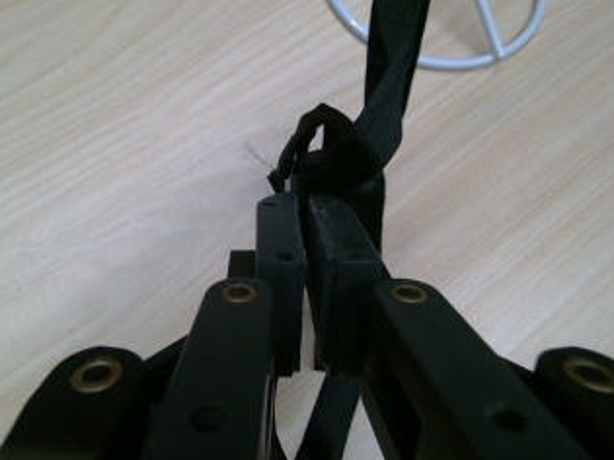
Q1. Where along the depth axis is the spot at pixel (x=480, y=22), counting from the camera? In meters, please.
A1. 0.26 meters

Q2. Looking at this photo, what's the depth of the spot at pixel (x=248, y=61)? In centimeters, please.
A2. 23 centimeters

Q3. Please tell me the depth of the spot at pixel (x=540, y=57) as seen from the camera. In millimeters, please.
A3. 256 millimeters

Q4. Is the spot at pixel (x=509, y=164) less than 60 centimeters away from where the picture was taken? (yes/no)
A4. yes

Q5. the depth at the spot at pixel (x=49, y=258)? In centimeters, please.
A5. 18 centimeters

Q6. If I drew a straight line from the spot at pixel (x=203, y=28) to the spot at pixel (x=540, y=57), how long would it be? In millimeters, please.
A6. 194 millimeters

